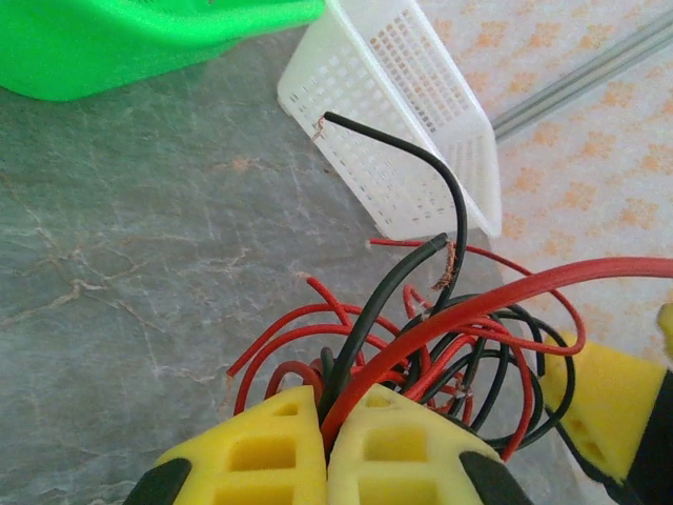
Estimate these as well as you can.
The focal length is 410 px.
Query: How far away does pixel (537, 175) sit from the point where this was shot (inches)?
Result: 30.8 in
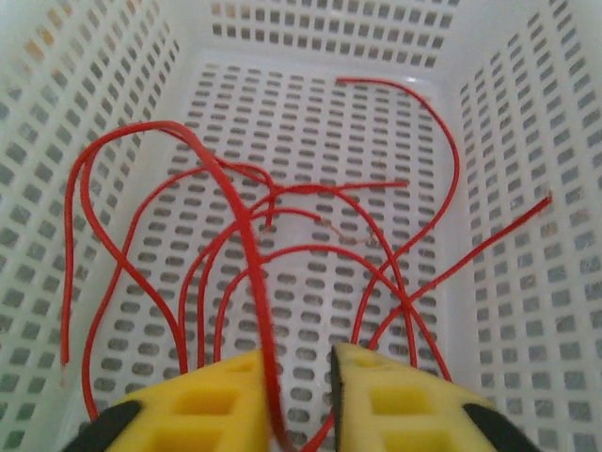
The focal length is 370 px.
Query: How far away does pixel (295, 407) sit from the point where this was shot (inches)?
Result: 7.0 in
